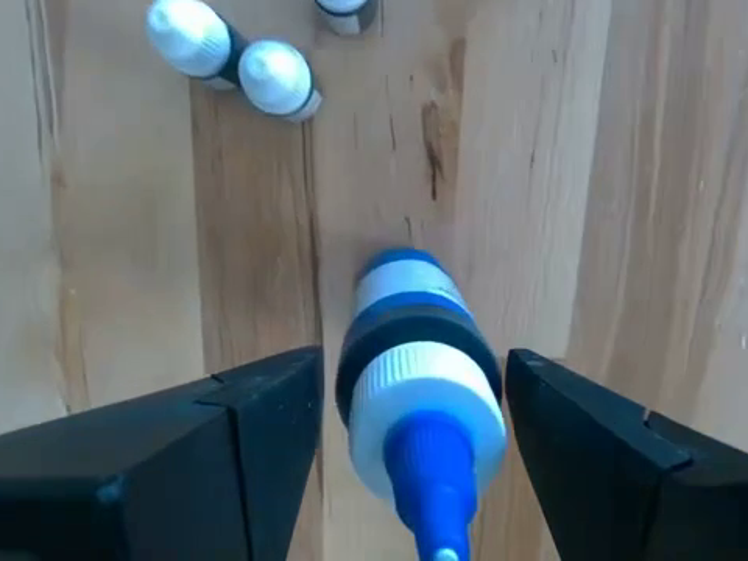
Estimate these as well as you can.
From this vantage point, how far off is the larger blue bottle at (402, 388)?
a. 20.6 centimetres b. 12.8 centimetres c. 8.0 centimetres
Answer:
c. 8.0 centimetres
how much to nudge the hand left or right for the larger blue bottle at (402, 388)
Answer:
left: 0.6 centimetres
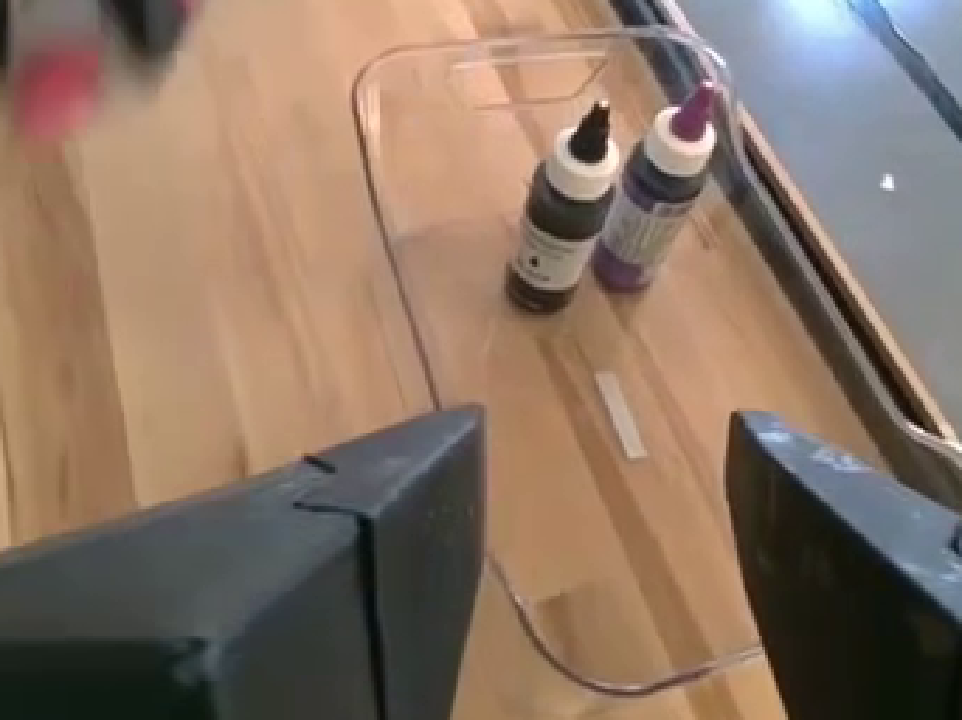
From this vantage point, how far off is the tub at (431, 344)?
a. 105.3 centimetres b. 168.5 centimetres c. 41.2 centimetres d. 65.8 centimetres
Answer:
c. 41.2 centimetres
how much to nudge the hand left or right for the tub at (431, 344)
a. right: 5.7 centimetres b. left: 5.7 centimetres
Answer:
b. left: 5.7 centimetres
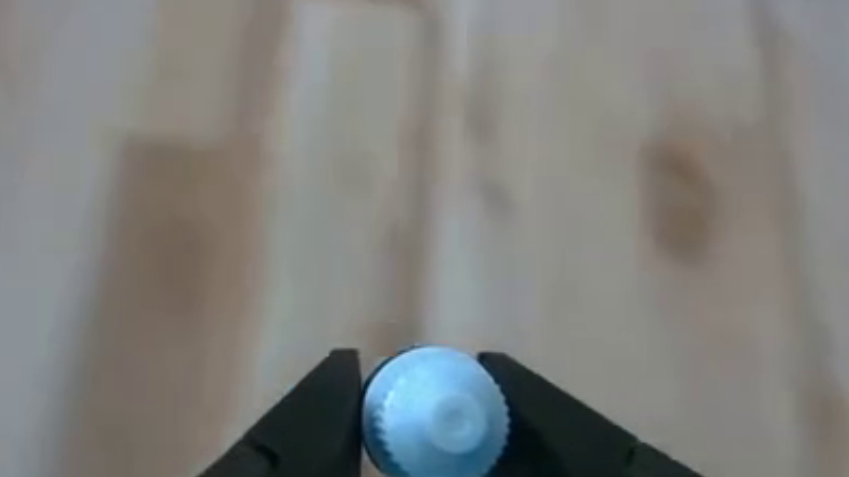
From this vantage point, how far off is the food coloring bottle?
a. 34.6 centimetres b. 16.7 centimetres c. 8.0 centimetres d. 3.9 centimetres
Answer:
c. 8.0 centimetres
